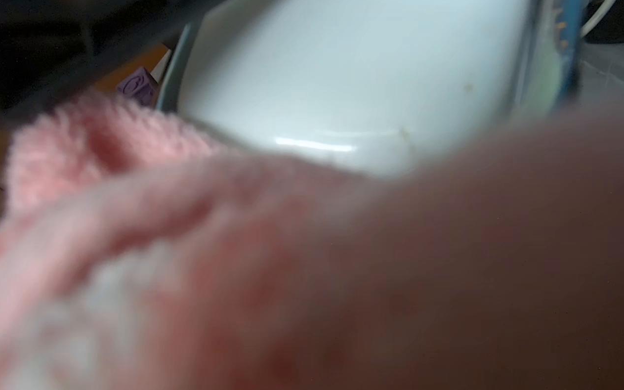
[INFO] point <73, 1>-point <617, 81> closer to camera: point <73, 1>
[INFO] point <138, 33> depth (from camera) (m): 0.07
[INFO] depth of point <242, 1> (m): 0.07
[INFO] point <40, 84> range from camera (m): 0.06
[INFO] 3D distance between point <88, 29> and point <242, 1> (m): 0.03
